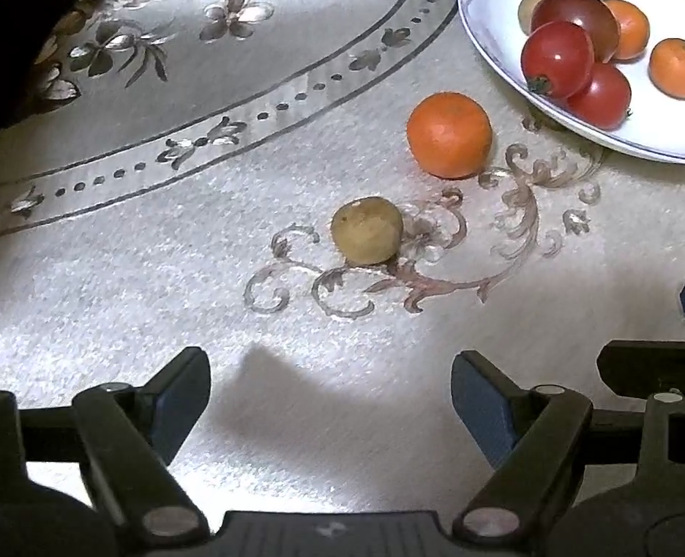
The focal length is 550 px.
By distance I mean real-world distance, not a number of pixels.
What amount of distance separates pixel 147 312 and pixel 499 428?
14.1 centimetres

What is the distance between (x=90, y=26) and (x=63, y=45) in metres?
0.021

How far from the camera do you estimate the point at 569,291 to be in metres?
0.191

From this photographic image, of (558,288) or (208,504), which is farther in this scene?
(558,288)

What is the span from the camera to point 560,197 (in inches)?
8.30

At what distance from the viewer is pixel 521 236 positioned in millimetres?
204

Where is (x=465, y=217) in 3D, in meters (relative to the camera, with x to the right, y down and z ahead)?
(0.048, -0.024, 0.210)

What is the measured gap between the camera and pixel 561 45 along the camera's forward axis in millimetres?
181

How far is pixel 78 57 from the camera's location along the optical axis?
278mm

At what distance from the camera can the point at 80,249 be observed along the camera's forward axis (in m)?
0.213

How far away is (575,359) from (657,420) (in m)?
0.100

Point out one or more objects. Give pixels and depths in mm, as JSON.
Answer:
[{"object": "mandarin", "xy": [448, 135], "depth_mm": 200}, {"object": "small brown fruit", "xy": [367, 230], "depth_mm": 186}]

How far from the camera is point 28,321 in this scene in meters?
0.197

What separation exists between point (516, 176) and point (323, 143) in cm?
8.4

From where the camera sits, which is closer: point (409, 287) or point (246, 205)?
point (409, 287)

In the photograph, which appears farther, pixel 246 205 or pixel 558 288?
pixel 246 205

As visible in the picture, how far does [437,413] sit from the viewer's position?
174 millimetres

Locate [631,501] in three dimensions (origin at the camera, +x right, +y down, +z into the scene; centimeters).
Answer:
(3.9, 3.1, 6.2)
